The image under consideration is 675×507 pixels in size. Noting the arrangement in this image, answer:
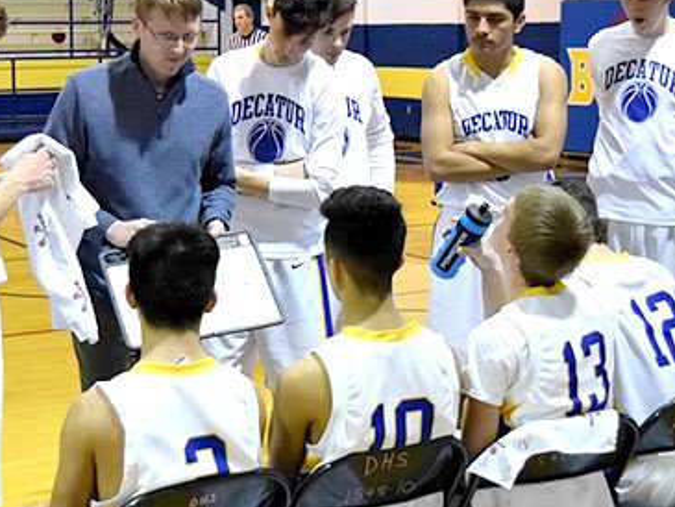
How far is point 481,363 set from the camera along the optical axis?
3.29 meters

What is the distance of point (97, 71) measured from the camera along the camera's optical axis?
4134mm

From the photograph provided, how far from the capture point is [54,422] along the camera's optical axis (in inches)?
226

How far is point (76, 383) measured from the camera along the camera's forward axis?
6.42 metres

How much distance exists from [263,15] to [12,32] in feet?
13.7

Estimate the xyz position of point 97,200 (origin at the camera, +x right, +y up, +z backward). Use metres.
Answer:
(-0.68, 0.15, -4.11)

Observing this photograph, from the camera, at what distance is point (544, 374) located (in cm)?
329

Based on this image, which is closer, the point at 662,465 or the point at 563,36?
the point at 662,465

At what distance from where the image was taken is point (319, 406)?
10.2 ft

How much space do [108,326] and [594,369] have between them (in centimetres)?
148

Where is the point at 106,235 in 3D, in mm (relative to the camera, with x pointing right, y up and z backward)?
(-634, 48, -3971)

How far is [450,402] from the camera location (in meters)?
3.21

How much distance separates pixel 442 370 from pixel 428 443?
234mm

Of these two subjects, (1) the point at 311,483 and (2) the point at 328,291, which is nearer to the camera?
(1) the point at 311,483

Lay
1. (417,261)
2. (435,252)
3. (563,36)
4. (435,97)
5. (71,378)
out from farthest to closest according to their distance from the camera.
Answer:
(563,36) > (417,261) > (71,378) > (435,97) > (435,252)

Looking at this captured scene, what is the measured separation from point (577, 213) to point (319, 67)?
162 cm

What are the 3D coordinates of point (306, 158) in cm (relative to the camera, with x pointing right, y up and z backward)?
(-10, 31, -478)

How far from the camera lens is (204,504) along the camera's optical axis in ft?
9.03

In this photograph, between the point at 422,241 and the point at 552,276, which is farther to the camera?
the point at 422,241

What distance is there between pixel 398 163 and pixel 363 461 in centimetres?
1291

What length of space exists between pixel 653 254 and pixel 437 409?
7.57 feet

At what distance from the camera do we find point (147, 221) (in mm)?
4012

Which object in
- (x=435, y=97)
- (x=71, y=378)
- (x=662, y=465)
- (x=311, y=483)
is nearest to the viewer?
(x=311, y=483)
